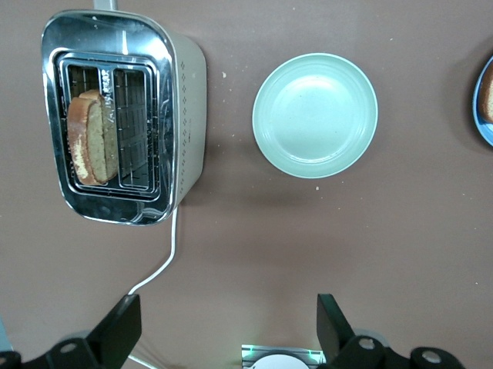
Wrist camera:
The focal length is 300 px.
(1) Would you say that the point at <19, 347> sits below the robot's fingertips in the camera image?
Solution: Yes.
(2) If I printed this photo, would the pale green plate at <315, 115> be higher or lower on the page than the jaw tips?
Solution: The pale green plate at <315, 115> is higher in the photo.
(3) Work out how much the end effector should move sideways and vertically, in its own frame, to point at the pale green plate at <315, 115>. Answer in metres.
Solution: You'd move 0.120 metres right and 0.153 metres up.
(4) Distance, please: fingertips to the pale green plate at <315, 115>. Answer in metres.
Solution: 0.397 metres in a straight line.
